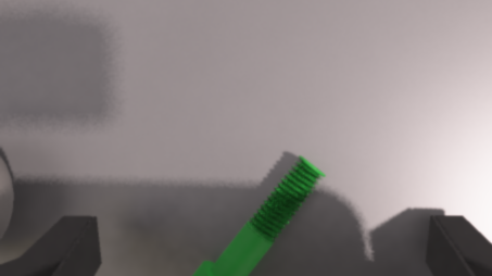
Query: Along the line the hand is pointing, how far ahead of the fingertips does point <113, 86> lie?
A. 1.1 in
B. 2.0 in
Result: A. 1.1 in
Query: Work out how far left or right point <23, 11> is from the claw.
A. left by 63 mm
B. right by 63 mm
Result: A. left by 63 mm
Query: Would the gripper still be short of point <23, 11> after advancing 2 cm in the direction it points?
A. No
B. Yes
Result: B. Yes
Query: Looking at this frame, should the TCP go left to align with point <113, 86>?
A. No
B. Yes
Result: B. Yes
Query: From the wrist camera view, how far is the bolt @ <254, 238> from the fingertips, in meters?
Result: 0.002 m.
